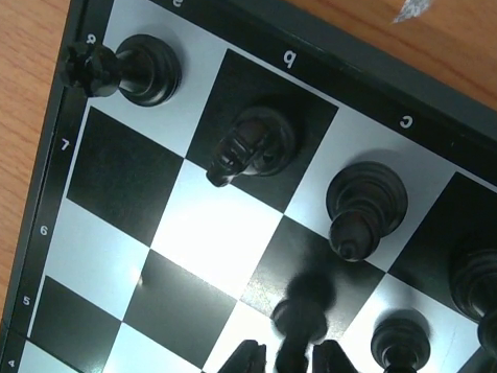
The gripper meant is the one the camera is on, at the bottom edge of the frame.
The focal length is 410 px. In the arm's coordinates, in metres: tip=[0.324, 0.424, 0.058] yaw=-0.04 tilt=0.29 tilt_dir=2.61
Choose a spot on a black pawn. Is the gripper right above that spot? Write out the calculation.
Black pawn: pixel (399, 343)
Where the gripper would land: (292, 361)
Offset right in the picture ≈ 0.024 m
Offset up in the picture ≈ -0.002 m
Picture right, in the arm's axes = (cos(yaw), sin(yaw)) = (cos(-0.04), sin(-0.04)) = (0.999, -0.040)
Picture up, in the arm's axes = (-sin(yaw), cos(yaw)) = (0.040, 0.999)
Move = offset right × picture right + offset up × picture up = 0.024 × (0.999, -0.040) + (-0.002) × (0.040, 0.999) = (0.024, -0.003) m
Goal = tip + move = (0.324, 0.424) + (0.024, -0.003) = (0.348, 0.421) m
Distance to move = √(0.024² + (-0.003)²) = 0.024 m
Lined up (within 0.02 m)? 0.024 ≥ 0.02, so no
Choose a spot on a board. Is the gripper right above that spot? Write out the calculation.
Board: pixel (148, 267)
Where the gripper would land: (292, 361)
Offset right in the picture ≈ -0.052 m
Offset up in the picture ≈ 0.007 m
Picture right, in the arm's axes = (cos(yaw), sin(yaw)) = (cos(-0.04), sin(-0.04)) = (0.999, -0.040)
Picture up, in the arm's axes = (-sin(yaw), cos(yaw)) = (0.040, 0.999)
Move = offset right × picture right + offset up × picture up = -0.052 × (0.999, -0.040) + 0.007 × (0.040, 0.999) = (-0.052, 0.009) m
Goal = tip + move = (0.324, 0.424) + (-0.052, 0.009) = (0.272, 0.433) m
Distance to move = √((-0.052)² + 0.009²) = 0.053 m
Lined up (within 0.02 m)? 0.053 ≥ 0.02, so no
